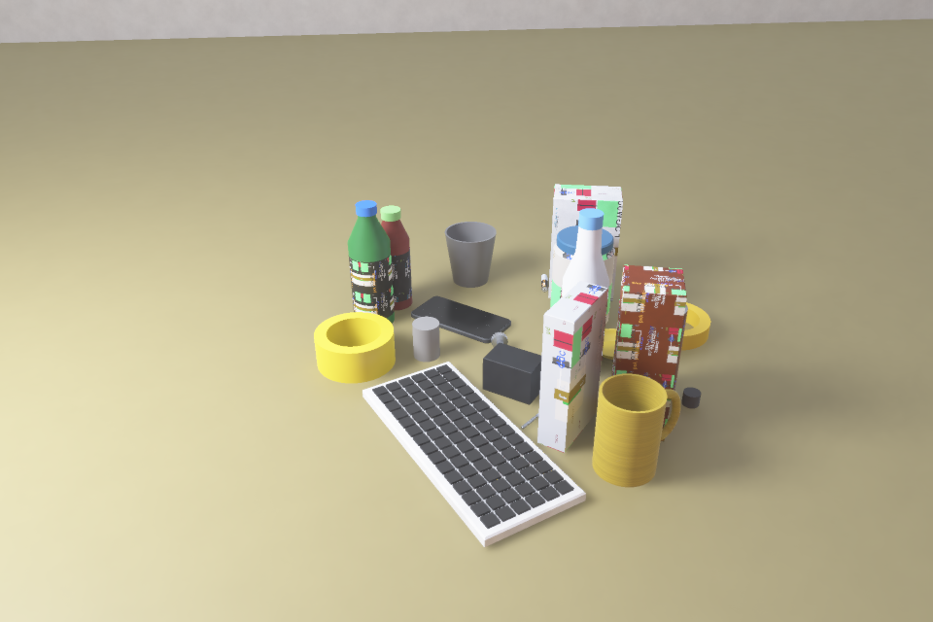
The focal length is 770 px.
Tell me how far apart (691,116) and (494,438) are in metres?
1.525

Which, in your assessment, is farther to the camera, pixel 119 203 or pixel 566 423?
pixel 119 203

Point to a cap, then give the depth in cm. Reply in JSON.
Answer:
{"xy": [691, 397], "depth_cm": 97.8}

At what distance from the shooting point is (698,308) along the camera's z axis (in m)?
1.161

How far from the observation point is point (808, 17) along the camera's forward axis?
3383 millimetres

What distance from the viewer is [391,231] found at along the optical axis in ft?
3.773

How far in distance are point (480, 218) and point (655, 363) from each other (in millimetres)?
716

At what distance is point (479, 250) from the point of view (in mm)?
1230

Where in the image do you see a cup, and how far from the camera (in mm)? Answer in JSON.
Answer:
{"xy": [470, 255], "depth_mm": 1233}

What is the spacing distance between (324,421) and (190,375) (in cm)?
22.5

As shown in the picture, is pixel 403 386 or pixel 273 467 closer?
pixel 273 467

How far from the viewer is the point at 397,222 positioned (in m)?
1.152

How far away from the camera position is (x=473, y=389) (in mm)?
1002

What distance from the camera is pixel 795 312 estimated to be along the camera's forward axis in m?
1.197

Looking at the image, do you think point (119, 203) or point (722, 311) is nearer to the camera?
point (722, 311)

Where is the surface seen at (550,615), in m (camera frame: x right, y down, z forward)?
(0.078, 0.283, 0.715)

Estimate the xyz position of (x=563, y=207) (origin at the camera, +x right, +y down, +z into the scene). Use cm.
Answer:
(14.6, -15.6, 116.0)

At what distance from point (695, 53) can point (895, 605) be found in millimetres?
2481

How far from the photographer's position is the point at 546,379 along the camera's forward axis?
878 millimetres
